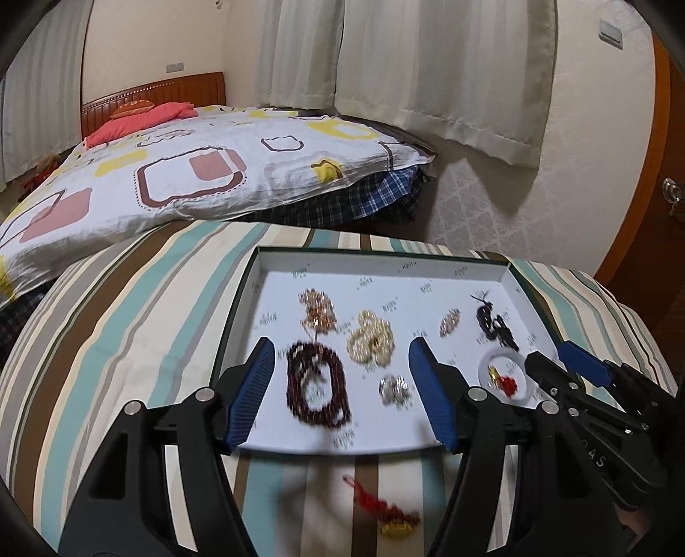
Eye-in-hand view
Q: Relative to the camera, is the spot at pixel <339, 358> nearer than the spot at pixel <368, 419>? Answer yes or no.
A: No
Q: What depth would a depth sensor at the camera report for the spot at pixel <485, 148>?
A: 64.1 cm
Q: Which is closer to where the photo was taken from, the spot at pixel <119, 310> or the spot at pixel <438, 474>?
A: The spot at pixel <438, 474>
